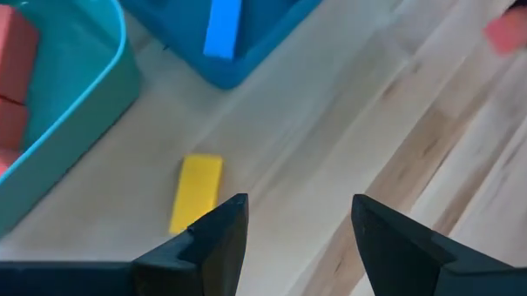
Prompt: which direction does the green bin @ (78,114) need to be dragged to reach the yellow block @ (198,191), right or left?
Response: right

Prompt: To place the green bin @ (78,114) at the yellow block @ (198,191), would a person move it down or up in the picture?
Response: down

